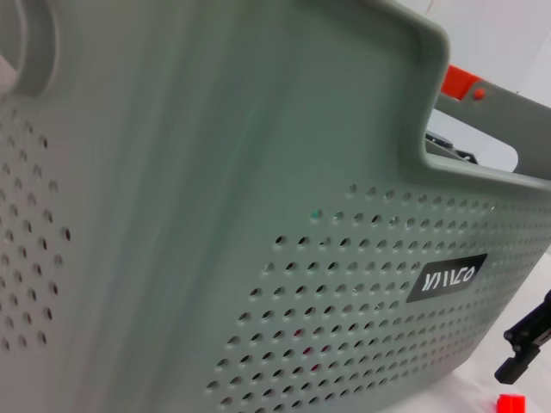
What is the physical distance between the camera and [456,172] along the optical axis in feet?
0.60

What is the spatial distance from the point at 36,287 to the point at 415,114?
135 millimetres

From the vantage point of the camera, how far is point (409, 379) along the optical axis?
0.957 ft

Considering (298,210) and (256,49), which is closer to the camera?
(256,49)

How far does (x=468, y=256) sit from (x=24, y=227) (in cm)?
19.0

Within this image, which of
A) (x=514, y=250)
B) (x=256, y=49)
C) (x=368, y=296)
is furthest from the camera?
(x=514, y=250)

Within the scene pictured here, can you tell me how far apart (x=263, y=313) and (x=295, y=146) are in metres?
0.06

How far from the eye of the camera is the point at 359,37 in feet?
0.44

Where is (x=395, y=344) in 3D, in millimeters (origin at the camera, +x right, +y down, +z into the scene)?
(59, 64, 250)

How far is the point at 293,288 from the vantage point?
0.18m

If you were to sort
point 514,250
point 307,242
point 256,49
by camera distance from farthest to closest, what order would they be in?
point 514,250 → point 307,242 → point 256,49

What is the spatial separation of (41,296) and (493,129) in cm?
36.0

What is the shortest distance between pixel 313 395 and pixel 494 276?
13.1 centimetres

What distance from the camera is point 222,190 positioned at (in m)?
0.14

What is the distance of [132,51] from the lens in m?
0.13

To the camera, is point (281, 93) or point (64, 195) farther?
point (64, 195)

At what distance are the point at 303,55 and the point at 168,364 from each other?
0.10 m

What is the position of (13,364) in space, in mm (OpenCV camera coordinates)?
(-94, 57, 195)

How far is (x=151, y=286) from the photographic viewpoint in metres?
0.15

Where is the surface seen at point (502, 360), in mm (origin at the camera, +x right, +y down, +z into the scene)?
(193, 125, 439)

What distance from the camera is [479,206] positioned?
225 millimetres

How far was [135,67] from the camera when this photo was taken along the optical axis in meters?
0.13

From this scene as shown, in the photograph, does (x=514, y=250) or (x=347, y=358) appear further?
(x=514, y=250)
